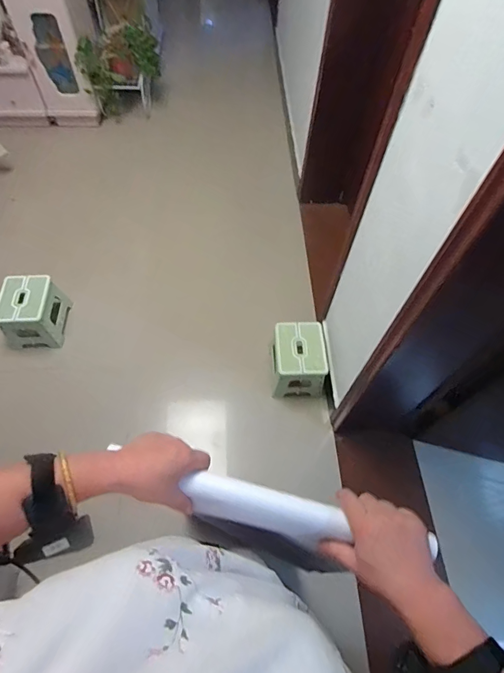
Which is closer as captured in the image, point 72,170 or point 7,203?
point 7,203

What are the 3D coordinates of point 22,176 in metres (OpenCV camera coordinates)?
(-1.338, -0.930, 2.253)

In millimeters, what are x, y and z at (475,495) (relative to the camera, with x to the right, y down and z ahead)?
(1031, 735, 1788)

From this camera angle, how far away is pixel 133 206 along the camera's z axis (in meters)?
2.408

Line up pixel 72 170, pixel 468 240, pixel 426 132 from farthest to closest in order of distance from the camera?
pixel 72 170, pixel 426 132, pixel 468 240

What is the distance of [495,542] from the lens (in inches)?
64.52

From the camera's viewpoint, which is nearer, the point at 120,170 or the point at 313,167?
the point at 313,167

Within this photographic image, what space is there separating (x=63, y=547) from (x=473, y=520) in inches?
74.34

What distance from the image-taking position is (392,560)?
16.00 inches

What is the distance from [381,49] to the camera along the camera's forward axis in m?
1.431

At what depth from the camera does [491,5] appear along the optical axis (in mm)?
604

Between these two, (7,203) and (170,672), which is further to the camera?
(7,203)

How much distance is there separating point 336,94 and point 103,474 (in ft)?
5.717

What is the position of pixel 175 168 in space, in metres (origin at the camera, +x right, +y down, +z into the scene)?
(-0.484, -1.070, 2.464)

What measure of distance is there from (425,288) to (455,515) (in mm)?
1514

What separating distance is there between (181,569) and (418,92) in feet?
3.016

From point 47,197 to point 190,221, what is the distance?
819 mm

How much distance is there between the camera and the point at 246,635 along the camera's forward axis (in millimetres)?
275

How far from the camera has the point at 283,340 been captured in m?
1.465

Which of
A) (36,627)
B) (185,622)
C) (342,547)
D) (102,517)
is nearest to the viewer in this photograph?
(36,627)

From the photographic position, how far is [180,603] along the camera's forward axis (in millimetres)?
280

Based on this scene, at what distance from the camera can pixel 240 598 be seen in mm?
311

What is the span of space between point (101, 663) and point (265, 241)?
6.762 feet
